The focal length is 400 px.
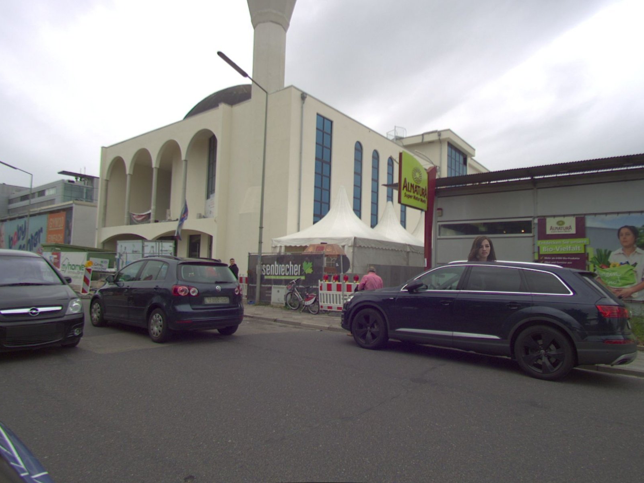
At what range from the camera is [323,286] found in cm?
1361

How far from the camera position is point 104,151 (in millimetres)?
37132

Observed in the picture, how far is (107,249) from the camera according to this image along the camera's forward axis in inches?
1464

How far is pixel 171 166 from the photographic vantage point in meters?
39.1

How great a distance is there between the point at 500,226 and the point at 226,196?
17.3 m

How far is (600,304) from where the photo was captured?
5.56 meters

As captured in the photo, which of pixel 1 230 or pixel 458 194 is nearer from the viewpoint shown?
pixel 458 194

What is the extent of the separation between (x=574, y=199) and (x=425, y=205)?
5.00 metres

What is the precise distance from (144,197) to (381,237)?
95.5 feet

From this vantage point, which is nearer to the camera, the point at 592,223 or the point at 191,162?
the point at 592,223

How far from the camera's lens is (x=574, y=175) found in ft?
44.3

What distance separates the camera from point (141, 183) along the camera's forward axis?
39.8m

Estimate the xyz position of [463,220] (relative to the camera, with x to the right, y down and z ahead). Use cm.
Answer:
(566, -83, 1600)

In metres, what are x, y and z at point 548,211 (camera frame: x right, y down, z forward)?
(8.03, -1.01, 14.17)

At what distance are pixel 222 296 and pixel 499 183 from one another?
11.9 m

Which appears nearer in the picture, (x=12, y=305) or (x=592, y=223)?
(x=12, y=305)

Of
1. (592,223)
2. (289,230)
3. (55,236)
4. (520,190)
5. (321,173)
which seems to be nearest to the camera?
(592,223)

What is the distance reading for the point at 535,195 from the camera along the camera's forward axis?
47.5 ft

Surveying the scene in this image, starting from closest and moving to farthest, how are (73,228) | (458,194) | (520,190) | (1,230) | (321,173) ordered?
1. (520,190)
2. (458,194)
3. (321,173)
4. (73,228)
5. (1,230)

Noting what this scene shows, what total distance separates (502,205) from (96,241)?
40328mm

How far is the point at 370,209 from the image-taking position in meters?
30.1

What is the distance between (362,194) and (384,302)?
2235 centimetres

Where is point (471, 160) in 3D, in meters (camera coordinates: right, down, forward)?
(18.55, -9.73, 49.68)
